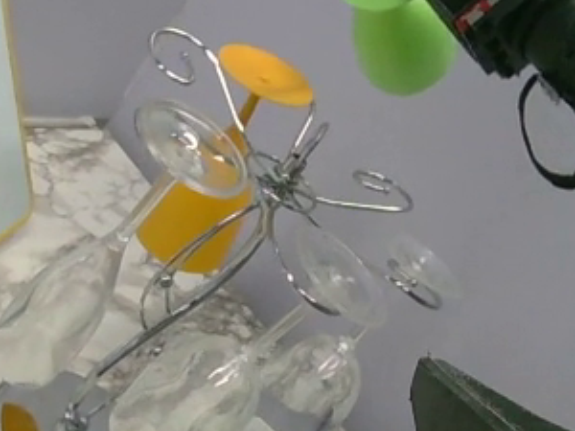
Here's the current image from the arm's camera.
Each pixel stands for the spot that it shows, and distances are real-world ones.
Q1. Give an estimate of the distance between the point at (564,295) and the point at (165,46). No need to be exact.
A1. approx. 24 in

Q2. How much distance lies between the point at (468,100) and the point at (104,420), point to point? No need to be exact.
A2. approx. 20 in

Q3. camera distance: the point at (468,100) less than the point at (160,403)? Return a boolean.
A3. false

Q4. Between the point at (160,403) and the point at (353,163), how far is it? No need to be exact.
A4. approx. 21 in

